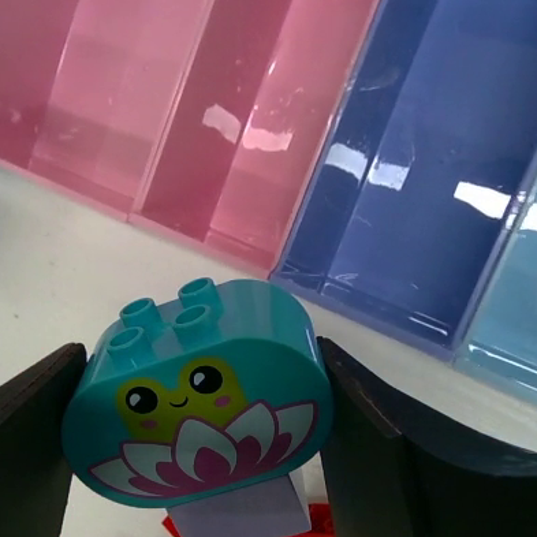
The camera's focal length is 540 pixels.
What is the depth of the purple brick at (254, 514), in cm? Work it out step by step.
Physical size ≈ 3.3 cm
Edge pixels: (182, 535), (307, 500)
Apparent size = √((307 - 182)² + (535 - 500)²) = 130 px
Depth = focal length × physical size / apparent size = 540 × 3.3 / 130 = 13.7 cm
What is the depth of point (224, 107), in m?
0.276
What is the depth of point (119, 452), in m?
0.122
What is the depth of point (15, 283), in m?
0.381
